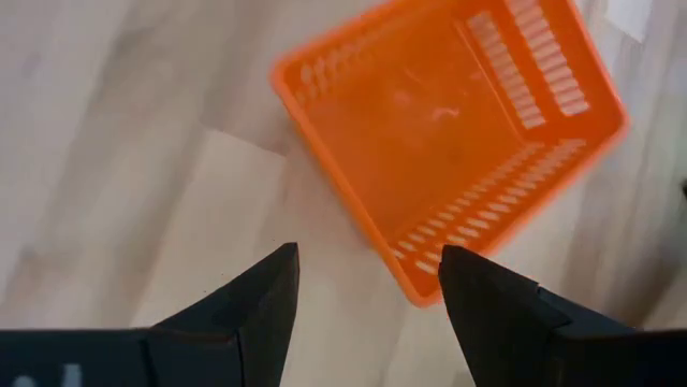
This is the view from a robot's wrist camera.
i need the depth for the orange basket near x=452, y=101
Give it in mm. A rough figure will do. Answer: about 214 millimeters
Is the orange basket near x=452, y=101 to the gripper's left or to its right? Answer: right
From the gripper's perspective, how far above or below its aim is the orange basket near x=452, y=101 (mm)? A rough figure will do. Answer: 34 millimeters up
